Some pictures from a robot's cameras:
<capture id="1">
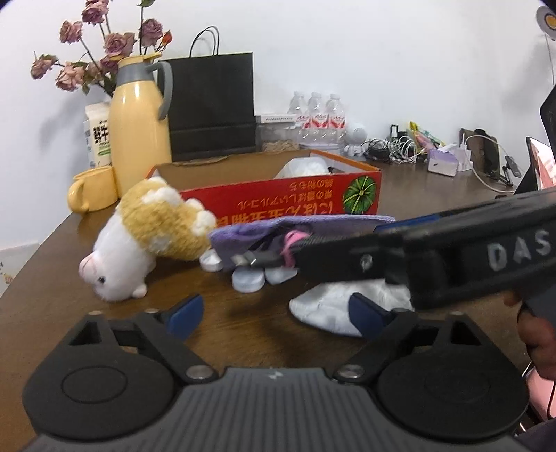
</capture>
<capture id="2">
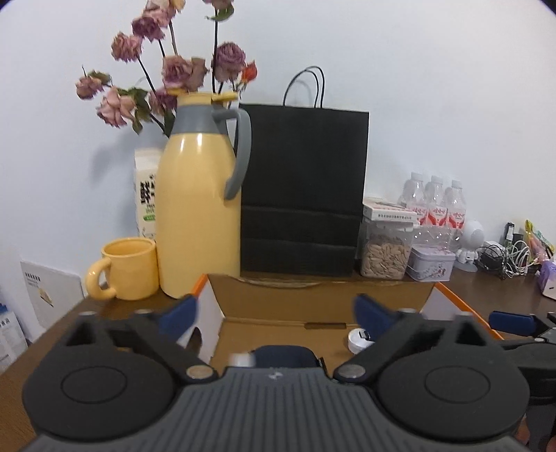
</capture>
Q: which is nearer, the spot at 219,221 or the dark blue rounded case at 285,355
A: The dark blue rounded case at 285,355
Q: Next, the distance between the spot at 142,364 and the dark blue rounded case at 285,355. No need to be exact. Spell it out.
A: Eight inches
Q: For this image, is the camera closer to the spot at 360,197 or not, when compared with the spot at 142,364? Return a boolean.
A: False
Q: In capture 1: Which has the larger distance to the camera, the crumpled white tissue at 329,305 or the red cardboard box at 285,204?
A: The red cardboard box
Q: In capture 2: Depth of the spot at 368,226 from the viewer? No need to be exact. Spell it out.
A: Nineteen inches
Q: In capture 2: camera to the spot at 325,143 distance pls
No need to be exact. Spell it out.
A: Eighteen inches
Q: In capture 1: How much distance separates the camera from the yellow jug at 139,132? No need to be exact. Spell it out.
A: Seventeen inches
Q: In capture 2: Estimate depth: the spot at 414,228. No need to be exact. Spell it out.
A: Eighteen inches
